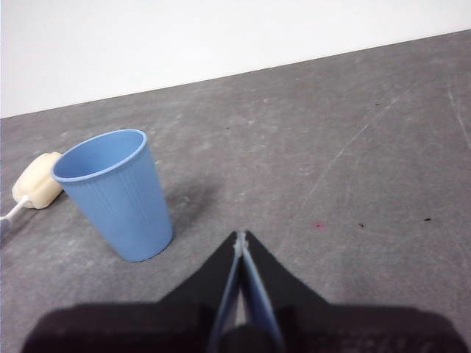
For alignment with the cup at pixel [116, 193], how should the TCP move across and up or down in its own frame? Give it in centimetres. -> Left: 9.9 cm, then down: 3.6 cm
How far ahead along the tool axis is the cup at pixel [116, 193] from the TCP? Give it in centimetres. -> 12.6 cm
